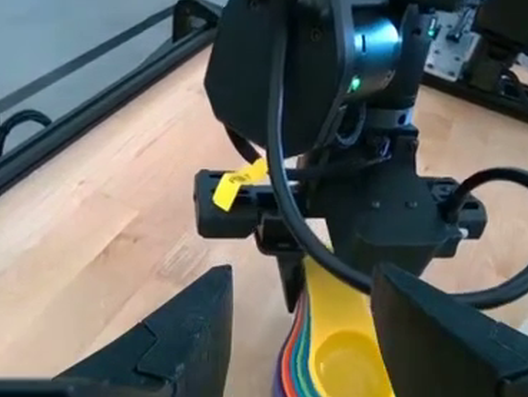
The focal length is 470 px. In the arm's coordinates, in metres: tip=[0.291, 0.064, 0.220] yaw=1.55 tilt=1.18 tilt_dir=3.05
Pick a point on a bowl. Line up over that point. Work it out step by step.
Bowl: at (318, 287)
Where the gripper would land: below the image
Offset right in the image: about 0.041 m
Offset up in the image: about 0.098 m
Image right, in the arm's axes = (cos(yaw), sin(yaw)) = (cos(1.55), sin(1.55)) = (0.021, 1.000)
Image up, in the arm's axes = (-sin(yaw), cos(yaw)) = (-1.000, 0.021)
Move = offset right * image right + offset up * image up = 0.041 * (0.021, 1.000) + 0.098 * (-1.000, 0.021) = (-0.097, 0.043) m
New position = tip + move = (0.291, 0.064) + (-0.097, 0.043) = (0.194, 0.107) m
Distance to move = sqrt((-0.097)^2 + 0.043^2) = 0.106 m
Already lined up (within 0.02 m)? 0.106 >= 0.02, so no
